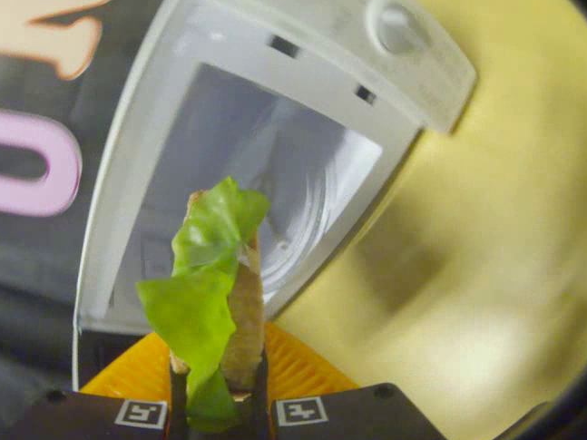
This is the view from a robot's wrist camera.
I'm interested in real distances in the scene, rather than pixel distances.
Operator: What's the length of the vector from the point at (200, 329) to the point at (385, 179)?
Robot: Approximately 229 millimetres.
Operator: Tell me the distance from the camera to the point at (8, 102).
Robot: Approximately 270 millimetres.
Operator: For this photo, is the point at (220, 118) or the point at (178, 329) closer to the camera?
Robot: The point at (178, 329).
Operator: Please compute the straight-line distance between the point at (220, 118) and the point at (8, 102).
Robot: Approximately 395 millimetres.
